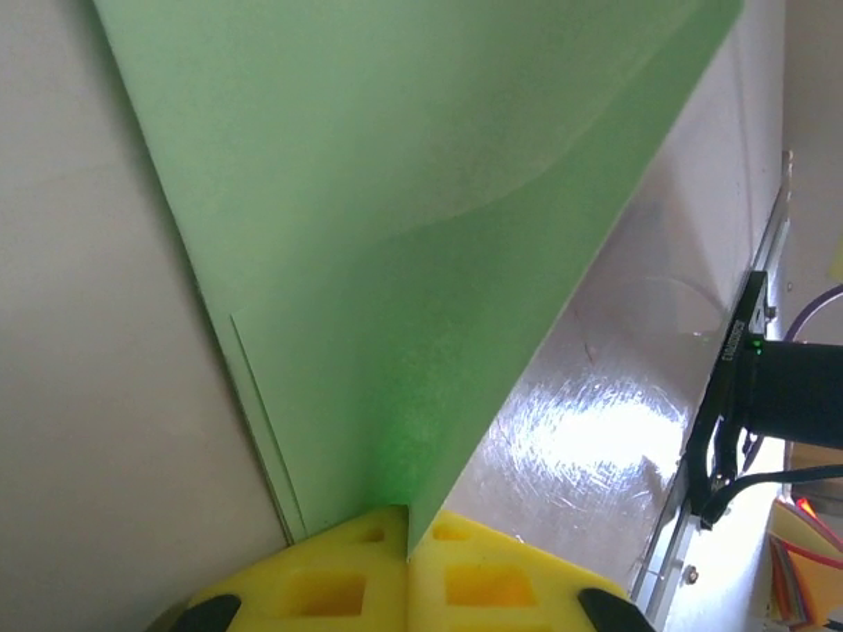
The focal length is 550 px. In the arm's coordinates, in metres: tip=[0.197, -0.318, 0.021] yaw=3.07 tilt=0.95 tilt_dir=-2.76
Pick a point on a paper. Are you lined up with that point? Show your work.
Paper: at (397, 179)
Where the gripper would land if it went straight down: (378, 524)
Gap right in the picture ≈ 0.001 m
Gap up in the picture ≈ 0.060 m
Picture right, in the arm's axes = (cos(yaw), sin(yaw)) = (cos(3.07), sin(3.07)) = (-0.997, 0.072)
Picture up, in the arm's axes = (-sin(yaw), cos(yaw)) = (-0.072, -0.997)
Move = gap right × picture right + gap up × picture up = 0.001 × (-0.997, 0.072) + 0.060 × (-0.072, -0.997) = (-0.005, -0.060) m
New position = tip + move = (0.197, -0.318) + (-0.005, -0.060) = (0.192, -0.378) m
Length of the move = √((-0.005)² + (-0.060)²) = 0.060 m
Lined up (within 0.02 m)? 0.060 ≥ 0.02, so no
